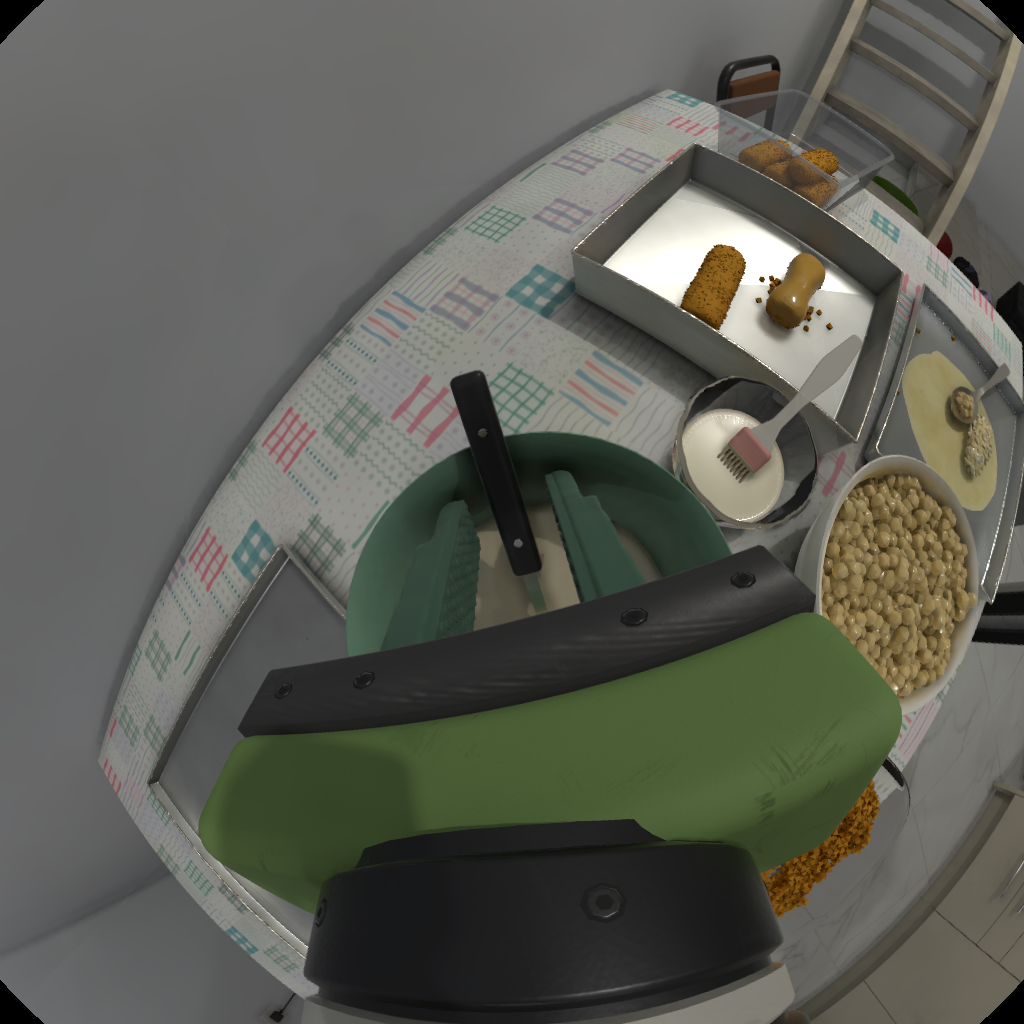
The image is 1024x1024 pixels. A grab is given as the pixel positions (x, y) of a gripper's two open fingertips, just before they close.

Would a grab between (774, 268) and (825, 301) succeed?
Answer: Yes

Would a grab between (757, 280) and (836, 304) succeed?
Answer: Yes

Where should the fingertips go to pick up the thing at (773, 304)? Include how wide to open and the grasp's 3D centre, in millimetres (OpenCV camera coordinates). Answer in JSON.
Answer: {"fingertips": [[768, 278], [816, 312]], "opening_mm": 47, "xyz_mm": [218, -169, 243]}

